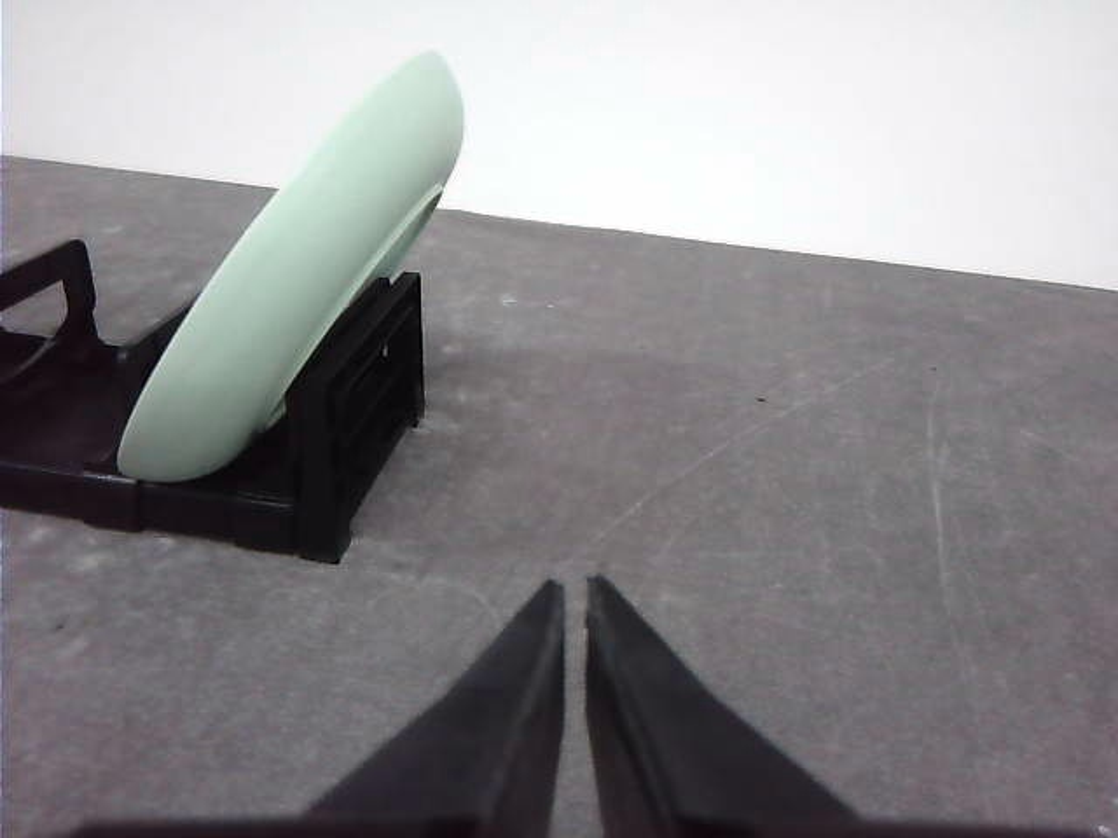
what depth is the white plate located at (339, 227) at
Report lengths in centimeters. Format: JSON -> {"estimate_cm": 23.2}
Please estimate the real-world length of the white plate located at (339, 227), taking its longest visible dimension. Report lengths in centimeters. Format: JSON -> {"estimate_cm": 17.2}
